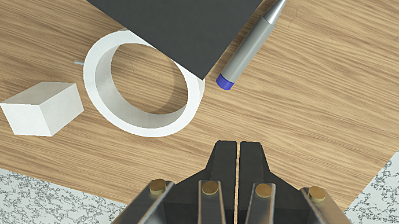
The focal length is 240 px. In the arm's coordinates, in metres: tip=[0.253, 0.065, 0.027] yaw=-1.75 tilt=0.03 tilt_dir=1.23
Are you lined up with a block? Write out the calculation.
Block: pixel (43, 108)
Where the gripper would land: (244, 65)
Gap right in the image ≈ -0.157 m
Gap up in the image ≈ -0.032 m
Image right, in the arm's axes = (cos(yaw), sin(yaw)) = (cos(-1.75), sin(-1.75)) = (-0.178, -0.984)
Image up, in the arm's axes = (-sin(yaw), cos(yaw)) = (0.984, -0.178)
Move = gap right × image right + gap up × image up = -0.157 × (-0.178, -0.984) + (-0.032) × (0.984, -0.178) = (-0.004, 0.160) m
New position = tip + move = (0.253, 0.065) + (-0.004, 0.160) = (0.249, 0.225) m
Length of the move = √((-0.004)² + 0.160²) = 0.160 m
Lined up (within 0.02 m)? 0.160 ≥ 0.02, so no
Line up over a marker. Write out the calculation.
Marker: pixel (252, 43)
Where the gripper would land: (244, 65)
Gap right in the image ≈ 0.005 m
Gap up in the image ≈ 0.019 m
Image right, in the arm's axes = (cos(yaw), sin(yaw)) = (cos(-1.75), sin(-1.75)) = (-0.178, -0.984)
Image up, in the arm's axes = (-sin(yaw), cos(yaw)) = (0.984, -0.178)
Move = gap right × image right + gap up × image up = 0.005 × (-0.178, -0.984) + 0.019 × (0.984, -0.178) = (0.018, -0.008) m
New position = tip + move = (0.253, 0.065) + (0.018, -0.008) = (0.271, 0.057) m
Length of the move = √(0.018² + (-0.008)²) = 0.01970 m
Already lined up (within 0.02 m)? 0.01970 < 0.02, so yes
